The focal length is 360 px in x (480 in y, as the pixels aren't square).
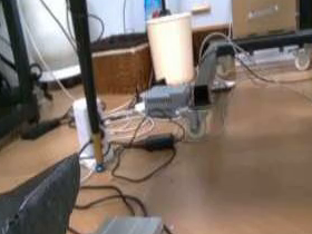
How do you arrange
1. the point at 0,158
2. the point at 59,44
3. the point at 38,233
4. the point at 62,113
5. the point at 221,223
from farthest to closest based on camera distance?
the point at 59,44 → the point at 62,113 → the point at 0,158 → the point at 221,223 → the point at 38,233

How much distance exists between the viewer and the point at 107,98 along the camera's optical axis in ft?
6.667

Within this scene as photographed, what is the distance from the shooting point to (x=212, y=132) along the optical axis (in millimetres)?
1273

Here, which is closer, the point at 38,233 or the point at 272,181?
the point at 38,233

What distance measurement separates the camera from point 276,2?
77.13 inches

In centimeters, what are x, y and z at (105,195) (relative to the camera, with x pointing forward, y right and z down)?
(101.8, -13.7, 16.5)

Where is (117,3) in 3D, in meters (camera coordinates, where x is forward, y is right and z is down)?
(2.713, -0.262, -0.608)

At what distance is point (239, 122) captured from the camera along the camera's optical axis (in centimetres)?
131.1

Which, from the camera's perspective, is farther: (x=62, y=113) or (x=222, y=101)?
(x=62, y=113)

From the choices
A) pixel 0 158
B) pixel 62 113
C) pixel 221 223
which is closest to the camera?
pixel 221 223

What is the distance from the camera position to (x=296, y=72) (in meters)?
1.759

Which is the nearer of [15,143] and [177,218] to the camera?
[177,218]

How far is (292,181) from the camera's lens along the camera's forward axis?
87.2 centimetres

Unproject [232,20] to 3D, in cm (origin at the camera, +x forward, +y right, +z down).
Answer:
(206.0, 44.3, -41.1)

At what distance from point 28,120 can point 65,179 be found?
1.799 meters

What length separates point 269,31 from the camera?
200.1 cm

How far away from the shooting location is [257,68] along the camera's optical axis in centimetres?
194.5

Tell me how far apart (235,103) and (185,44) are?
1.625ft

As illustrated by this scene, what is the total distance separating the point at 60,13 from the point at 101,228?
1.844 m

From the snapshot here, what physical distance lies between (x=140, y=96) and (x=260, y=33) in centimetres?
78.5

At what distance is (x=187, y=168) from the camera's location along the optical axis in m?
1.057

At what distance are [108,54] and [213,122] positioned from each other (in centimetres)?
84.8

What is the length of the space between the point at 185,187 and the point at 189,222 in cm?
15.3
